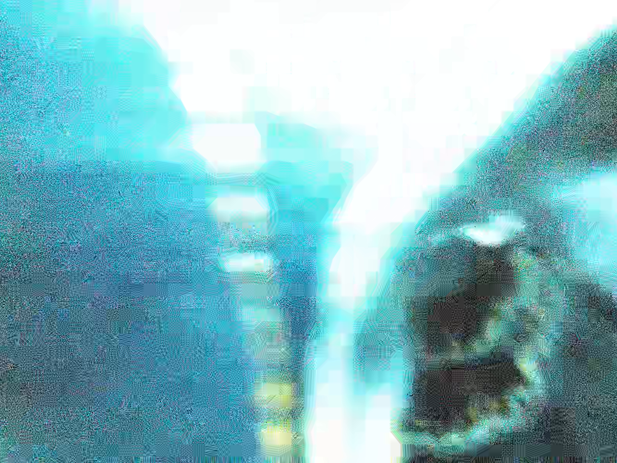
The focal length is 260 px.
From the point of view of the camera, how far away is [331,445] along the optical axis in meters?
0.060

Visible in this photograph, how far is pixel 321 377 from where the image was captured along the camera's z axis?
0.272 feet

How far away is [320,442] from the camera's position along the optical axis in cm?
8.6

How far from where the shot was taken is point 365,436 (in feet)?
0.639

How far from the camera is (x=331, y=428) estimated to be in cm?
6.5
